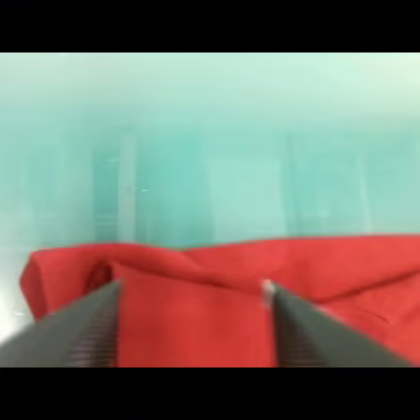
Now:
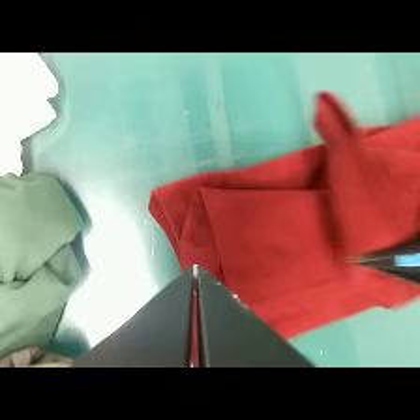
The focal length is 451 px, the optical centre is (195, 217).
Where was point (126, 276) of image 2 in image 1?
out of view
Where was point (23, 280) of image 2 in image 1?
out of view
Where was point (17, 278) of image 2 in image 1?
out of view
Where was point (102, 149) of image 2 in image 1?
out of view
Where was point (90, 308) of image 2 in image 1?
out of view
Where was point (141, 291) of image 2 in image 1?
out of view
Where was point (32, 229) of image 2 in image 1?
out of view
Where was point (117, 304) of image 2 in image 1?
out of view
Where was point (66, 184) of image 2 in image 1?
out of view
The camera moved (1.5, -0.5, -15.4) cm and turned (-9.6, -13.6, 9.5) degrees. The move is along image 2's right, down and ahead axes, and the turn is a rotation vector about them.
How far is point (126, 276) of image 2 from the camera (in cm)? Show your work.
Same point in image 1: out of view, so can't triangulate
Estimated depth: about 41.1 cm
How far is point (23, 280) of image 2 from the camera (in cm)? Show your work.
Same point in image 1: out of view, so can't triangulate
Estimated depth: about 35.0 cm
